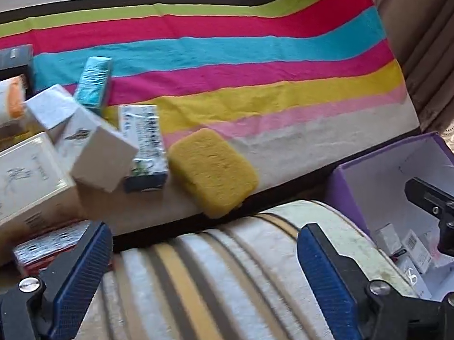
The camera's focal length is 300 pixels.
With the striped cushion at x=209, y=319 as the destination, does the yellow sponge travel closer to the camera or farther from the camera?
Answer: Closer.
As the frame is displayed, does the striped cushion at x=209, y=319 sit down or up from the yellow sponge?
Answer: Down.
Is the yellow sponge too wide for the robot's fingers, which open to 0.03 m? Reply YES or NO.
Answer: YES.
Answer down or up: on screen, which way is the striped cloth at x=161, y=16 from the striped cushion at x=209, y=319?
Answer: Up.
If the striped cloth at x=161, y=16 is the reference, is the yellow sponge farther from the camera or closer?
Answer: Closer.
